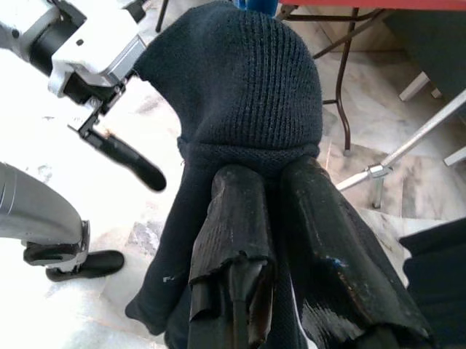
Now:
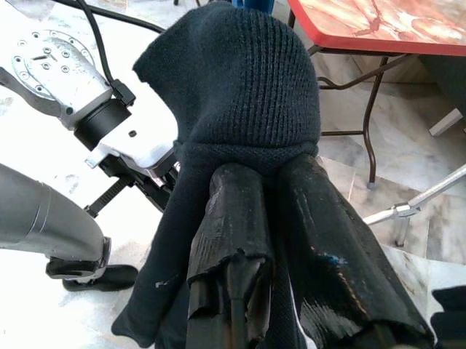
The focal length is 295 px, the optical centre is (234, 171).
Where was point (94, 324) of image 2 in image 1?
[83, 311]
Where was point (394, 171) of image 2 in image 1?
[368, 137]
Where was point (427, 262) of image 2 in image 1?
[402, 221]
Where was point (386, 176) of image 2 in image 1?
[361, 143]
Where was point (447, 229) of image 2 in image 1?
[419, 188]
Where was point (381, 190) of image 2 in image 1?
[357, 157]
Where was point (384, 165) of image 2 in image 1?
[358, 132]
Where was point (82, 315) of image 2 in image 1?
[70, 303]
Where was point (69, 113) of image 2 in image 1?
moved
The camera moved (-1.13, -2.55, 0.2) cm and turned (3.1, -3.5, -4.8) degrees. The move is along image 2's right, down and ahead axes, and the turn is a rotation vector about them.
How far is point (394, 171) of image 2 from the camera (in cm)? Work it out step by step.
In image 1: (368, 137)
Lens distortion: small
With the camera's turn undone = (368, 137) rotated by (-3.1, 3.5, 4.8) degrees = (392, 165)
Parallax in y = 165 − 171 = -6 px, too small to triangulate
Depth by eye ≈ 121.7 cm
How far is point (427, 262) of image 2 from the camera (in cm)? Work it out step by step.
In image 1: (402, 221)
Lens distortion: small
With the camera's turn undone = (402, 221) rotated by (-3.1, 3.5, 4.8) degrees = (423, 255)
Parallax in y = 255 − 262 = -7 px, too small to triangulate
Depth by eye ≈ 103.1 cm
